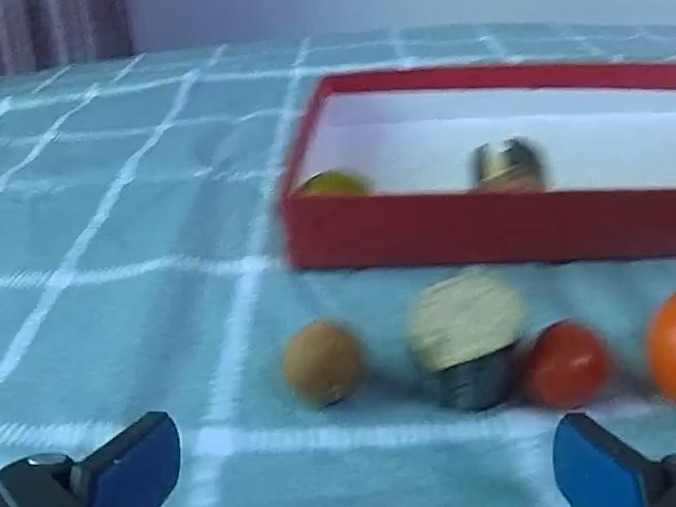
Q1. From the camera's view, is the claim 'the brown fruit located at (322, 359) is not right of the red cherry tomato located at (569, 363)' mistaken?
[A] yes [B] no
A1. B

Q2. For someone standing across from the camera and looking straight back at it, is the brown fruit located at (322, 359) to the left or right of the red cherry tomato located at (569, 363)?
[A] left [B] right
A2. B

